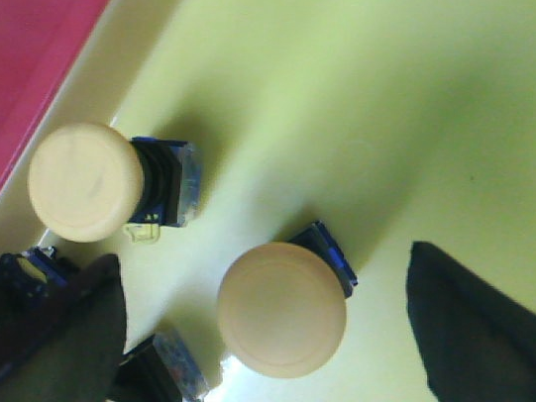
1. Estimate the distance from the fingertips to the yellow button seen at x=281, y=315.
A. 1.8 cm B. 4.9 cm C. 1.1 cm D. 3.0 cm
D.
